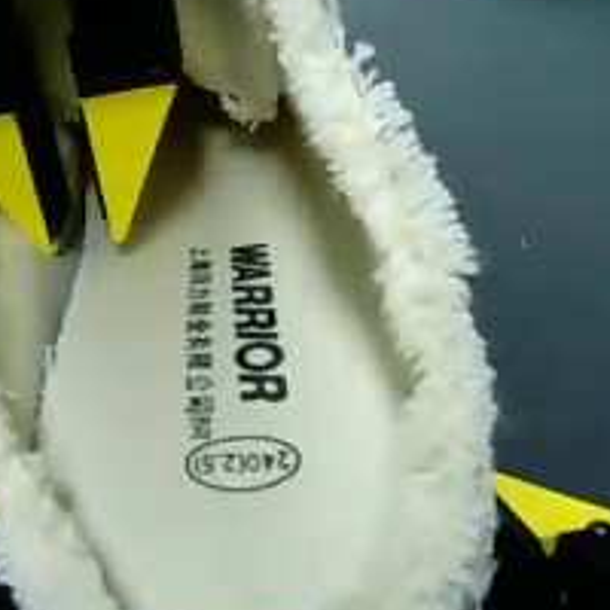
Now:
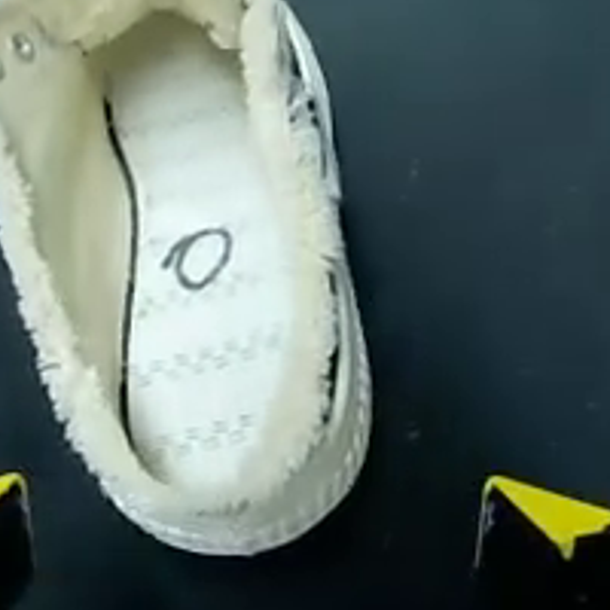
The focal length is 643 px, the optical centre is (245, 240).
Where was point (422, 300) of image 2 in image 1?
[556, 417]
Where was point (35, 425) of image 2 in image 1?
out of view
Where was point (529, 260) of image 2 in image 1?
out of view
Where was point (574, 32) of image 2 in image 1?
out of view
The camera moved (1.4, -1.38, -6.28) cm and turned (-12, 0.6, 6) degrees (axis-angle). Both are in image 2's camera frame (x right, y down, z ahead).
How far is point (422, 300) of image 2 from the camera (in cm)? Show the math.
In image 1: (556, 417)
Lens distortion: too large to triangulate
Estimated depth ≈ 19.2 cm
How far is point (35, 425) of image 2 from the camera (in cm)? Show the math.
In image 1: out of view, so can't triangulate
Estimated depth ≈ 19.2 cm
